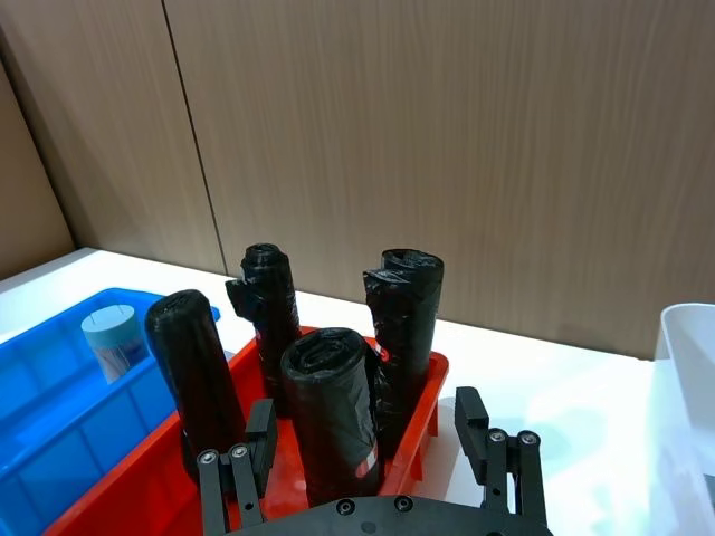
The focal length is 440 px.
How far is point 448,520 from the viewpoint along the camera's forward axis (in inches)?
4.18

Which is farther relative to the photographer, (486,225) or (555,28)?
(486,225)

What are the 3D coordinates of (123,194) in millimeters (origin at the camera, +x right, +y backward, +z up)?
(-397, -748, 126)

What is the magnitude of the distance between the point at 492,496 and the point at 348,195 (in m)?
0.442

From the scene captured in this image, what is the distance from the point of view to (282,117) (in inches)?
20.91

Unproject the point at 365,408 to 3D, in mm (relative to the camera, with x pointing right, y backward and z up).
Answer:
(5, -228, -73)

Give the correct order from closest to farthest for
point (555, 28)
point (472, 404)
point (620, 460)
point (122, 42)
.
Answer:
point (472, 404)
point (620, 460)
point (555, 28)
point (122, 42)

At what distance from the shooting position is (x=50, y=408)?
1.453 feet

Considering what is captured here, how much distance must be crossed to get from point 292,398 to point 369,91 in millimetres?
354

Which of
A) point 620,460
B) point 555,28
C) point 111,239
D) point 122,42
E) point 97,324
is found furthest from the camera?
point 111,239

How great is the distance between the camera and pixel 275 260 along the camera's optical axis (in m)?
0.350

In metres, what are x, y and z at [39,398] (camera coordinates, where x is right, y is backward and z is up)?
(-0.329, -0.454, -0.135)

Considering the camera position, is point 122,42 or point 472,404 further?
point 122,42

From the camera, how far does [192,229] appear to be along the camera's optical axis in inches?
27.58

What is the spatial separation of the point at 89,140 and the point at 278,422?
0.609m

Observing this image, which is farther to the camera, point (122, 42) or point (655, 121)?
point (122, 42)

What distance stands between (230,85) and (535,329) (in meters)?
0.468

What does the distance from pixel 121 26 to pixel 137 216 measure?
0.295m

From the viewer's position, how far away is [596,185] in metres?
0.395

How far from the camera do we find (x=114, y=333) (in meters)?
0.422

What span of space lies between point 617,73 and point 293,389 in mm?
353

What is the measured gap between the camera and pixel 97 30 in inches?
24.22

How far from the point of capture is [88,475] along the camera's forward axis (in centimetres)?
34.6
